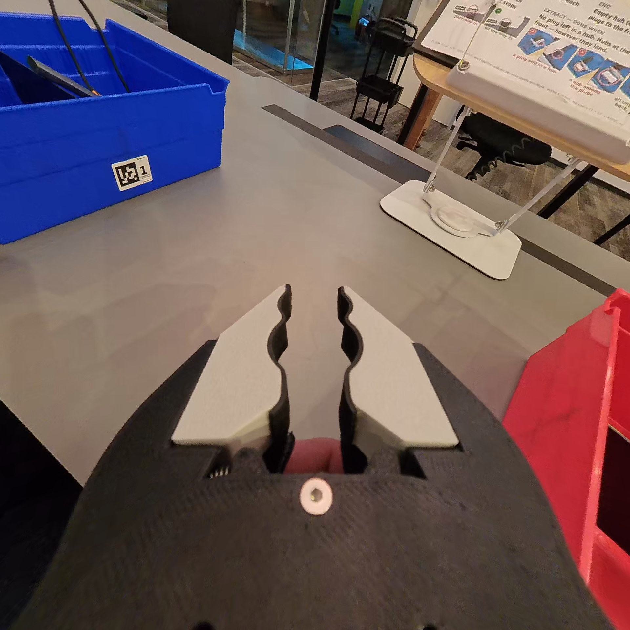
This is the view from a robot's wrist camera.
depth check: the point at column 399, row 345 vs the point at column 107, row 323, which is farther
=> the point at column 107, row 323
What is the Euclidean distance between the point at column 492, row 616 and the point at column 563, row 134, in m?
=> 0.423 m
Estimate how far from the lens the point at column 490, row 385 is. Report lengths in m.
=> 0.268 m
